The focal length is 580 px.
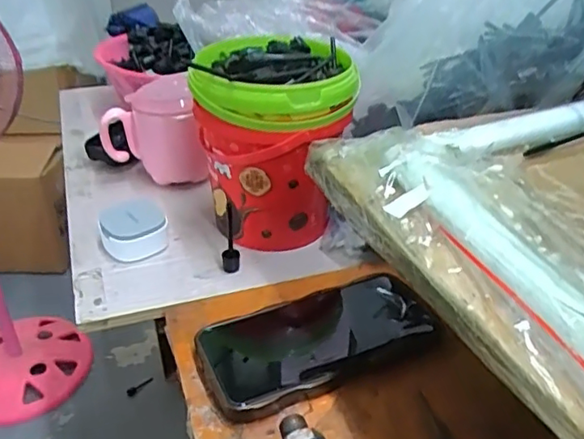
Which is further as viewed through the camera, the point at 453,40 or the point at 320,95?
the point at 453,40

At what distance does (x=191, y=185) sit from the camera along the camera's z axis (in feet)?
1.972

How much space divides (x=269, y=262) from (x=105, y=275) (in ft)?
0.449

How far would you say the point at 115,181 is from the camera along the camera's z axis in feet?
1.984

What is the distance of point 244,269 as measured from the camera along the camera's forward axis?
0.484 metres

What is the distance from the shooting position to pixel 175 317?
0.434 m

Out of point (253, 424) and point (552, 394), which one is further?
point (253, 424)

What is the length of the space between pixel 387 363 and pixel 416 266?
5.67 inches

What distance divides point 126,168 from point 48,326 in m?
0.891

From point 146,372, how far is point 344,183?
1.066m

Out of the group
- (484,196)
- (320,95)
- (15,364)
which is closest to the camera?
(484,196)

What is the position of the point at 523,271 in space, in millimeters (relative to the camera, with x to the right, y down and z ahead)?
(99, 22, 247)

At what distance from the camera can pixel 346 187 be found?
345 millimetres

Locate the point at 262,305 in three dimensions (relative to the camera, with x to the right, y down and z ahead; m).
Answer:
(-0.022, 0.065, 0.438)

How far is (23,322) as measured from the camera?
1.379m

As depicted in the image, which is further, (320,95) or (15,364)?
(15,364)

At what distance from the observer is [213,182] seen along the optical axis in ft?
1.624

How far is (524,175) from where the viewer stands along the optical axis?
34.2 centimetres

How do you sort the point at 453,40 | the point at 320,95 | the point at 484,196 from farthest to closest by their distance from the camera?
the point at 453,40 → the point at 320,95 → the point at 484,196

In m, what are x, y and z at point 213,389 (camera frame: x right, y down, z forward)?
(-0.051, 0.110, 0.373)

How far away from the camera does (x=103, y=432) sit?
1.175 m

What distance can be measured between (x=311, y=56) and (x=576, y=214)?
0.261 meters

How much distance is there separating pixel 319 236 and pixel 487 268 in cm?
26.4
